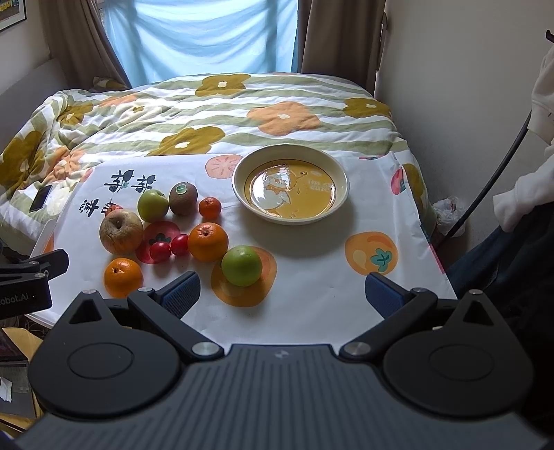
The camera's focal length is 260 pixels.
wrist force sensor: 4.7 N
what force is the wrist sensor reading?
The wrist force sensor reads 4.7 N.
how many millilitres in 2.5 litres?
2.5 litres is 2500 millilitres.
what depth is the wall near (450, 87) at
Measure in centimeters.
74.2
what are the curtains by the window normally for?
They block light and give privacy.
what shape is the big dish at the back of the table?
Round, with a raised rim
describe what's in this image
A black gripper is over a white patterned table holding fruit-like items and a round dish, with a bed and a curtained window behind it.
Need the closer of the point at (144, 47) and the spot near (239, 187) to the camera.
spot near (239, 187)
